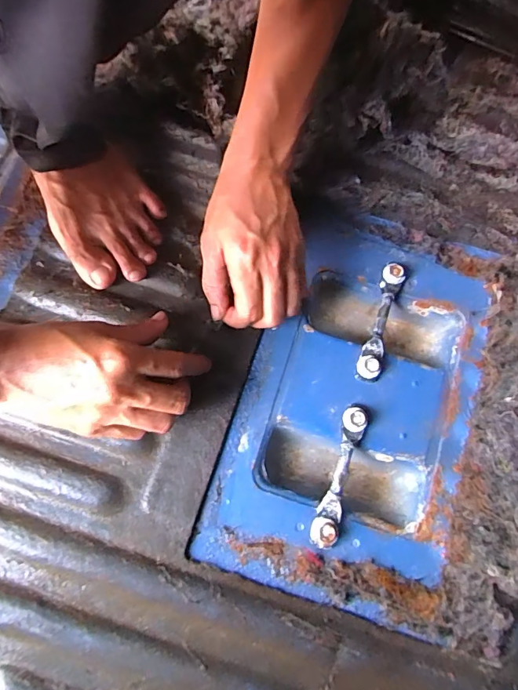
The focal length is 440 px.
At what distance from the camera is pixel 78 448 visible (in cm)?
38.6

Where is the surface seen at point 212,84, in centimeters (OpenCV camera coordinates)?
(-4.6, -25.8, 43.1)

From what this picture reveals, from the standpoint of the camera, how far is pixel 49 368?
1.030 ft

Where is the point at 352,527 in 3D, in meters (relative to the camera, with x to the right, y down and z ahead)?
(0.082, 0.159, 0.380)

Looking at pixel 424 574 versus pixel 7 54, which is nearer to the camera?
pixel 7 54

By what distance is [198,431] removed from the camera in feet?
1.290

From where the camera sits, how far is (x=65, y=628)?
1.131ft

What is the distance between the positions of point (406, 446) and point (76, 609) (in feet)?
1.015

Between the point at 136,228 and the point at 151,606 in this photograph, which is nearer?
the point at 151,606

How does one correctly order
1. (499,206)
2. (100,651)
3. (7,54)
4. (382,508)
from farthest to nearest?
(499,206), (382,508), (100,651), (7,54)

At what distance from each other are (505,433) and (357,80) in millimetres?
346

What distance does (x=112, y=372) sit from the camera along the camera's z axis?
0.316 meters

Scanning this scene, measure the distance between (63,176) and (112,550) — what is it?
0.328m

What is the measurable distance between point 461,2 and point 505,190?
22.4cm

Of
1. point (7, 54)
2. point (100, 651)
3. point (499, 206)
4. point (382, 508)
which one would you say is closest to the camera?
point (7, 54)

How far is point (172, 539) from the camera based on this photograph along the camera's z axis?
1.217ft

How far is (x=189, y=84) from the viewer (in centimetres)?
44.0

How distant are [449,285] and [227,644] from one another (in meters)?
0.379

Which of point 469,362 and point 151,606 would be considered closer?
point 151,606

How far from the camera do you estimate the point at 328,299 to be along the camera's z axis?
45.3 centimetres

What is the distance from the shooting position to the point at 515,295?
41.9 centimetres

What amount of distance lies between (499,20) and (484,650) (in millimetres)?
616

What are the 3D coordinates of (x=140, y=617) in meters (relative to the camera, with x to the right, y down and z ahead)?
(-0.095, 0.219, 0.351)
